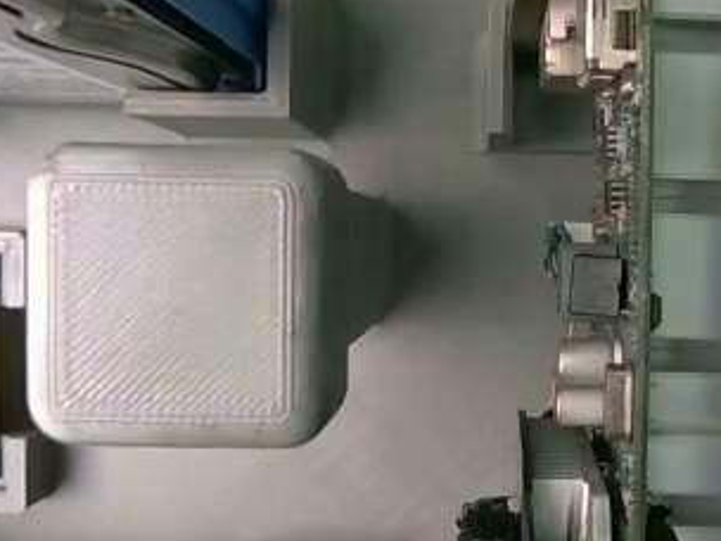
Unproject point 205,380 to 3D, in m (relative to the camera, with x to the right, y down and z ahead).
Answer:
(-0.014, 0.010, 0.090)

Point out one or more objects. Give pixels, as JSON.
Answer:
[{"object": "gpu", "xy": [617, 200]}]

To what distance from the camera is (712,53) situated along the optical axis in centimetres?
21.9

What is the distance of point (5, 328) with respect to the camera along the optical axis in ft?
0.766

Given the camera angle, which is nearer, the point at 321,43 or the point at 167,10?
the point at 167,10

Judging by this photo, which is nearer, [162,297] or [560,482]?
[162,297]

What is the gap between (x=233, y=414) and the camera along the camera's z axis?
0.296ft

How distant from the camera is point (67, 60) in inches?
6.40

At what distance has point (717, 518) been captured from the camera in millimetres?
225

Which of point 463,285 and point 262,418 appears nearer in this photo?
point 262,418

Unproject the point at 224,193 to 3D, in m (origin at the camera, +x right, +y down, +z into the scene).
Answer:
(-0.012, -0.007, 0.089)

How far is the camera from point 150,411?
0.091 metres

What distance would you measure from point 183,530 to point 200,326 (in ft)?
0.532

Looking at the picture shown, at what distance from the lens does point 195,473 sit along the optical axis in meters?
0.237

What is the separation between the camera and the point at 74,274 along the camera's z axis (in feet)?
0.300

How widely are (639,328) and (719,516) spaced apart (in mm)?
126

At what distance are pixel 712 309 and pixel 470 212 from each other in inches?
2.56
